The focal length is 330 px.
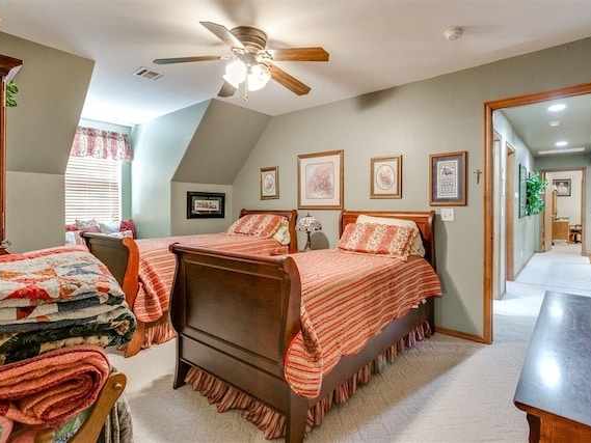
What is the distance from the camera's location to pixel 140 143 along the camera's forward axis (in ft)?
16.5

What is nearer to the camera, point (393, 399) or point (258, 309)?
point (258, 309)

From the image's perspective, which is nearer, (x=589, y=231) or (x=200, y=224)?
(x=200, y=224)

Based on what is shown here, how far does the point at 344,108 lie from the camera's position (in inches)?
148

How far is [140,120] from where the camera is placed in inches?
190

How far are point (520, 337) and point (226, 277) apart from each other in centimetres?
279

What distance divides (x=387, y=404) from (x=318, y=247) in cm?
226

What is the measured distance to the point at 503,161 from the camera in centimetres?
411

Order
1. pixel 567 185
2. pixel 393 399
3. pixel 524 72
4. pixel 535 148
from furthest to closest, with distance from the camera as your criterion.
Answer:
pixel 567 185 > pixel 535 148 > pixel 524 72 > pixel 393 399

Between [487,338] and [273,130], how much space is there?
352 centimetres

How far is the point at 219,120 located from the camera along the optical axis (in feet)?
13.8

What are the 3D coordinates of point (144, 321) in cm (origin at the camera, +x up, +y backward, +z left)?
(-84, -279, 126)

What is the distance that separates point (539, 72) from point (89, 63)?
12.4 feet

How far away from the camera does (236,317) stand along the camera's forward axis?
6.05 ft

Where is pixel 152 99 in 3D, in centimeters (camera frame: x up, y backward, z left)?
(142, -386, 166)

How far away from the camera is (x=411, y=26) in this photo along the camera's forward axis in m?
2.21

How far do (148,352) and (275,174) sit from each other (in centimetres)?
265

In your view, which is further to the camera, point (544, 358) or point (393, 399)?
point (393, 399)

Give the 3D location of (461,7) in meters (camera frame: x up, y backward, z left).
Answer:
(1.33, -1.99, -1.03)

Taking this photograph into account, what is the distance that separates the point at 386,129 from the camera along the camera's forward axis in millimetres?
3432

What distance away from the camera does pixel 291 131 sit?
4.35 metres

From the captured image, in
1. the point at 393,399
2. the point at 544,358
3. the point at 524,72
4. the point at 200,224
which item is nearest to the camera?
the point at 544,358

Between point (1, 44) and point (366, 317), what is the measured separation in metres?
3.30
